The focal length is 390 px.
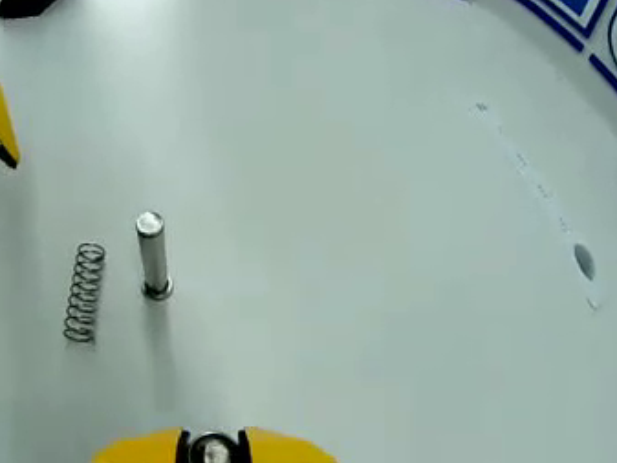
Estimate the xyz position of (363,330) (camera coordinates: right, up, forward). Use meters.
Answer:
(0.032, -0.054, 0.209)

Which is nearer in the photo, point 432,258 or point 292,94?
point 432,258

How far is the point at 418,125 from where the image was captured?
346 millimetres

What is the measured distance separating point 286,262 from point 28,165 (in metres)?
0.185

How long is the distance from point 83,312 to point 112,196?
0.258 ft

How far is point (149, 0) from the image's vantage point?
389mm

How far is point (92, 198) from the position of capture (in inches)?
8.19

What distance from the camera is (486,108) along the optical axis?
42.4cm

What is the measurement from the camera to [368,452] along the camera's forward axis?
0.560 feet

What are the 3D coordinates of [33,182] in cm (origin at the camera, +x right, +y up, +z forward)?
(-17.4, 3.5, 20.2)

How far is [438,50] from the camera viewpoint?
493 millimetres

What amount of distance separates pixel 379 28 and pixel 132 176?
41.3cm

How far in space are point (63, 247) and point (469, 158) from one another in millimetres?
341

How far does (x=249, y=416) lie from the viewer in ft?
0.541

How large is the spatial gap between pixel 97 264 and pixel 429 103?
0.348 m

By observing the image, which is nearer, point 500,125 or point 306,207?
point 306,207

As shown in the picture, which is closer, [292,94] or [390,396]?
[390,396]

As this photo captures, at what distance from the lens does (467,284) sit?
25.2cm

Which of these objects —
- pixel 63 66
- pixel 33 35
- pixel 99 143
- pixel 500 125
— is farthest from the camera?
pixel 500 125

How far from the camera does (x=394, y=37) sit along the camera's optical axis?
0.472m

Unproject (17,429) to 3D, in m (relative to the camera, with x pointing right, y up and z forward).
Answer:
(-0.129, -0.093, 0.124)

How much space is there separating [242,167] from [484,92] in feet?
1.232

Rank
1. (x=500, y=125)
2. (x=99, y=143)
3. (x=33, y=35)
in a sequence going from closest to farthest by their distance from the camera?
(x=99, y=143), (x=33, y=35), (x=500, y=125)
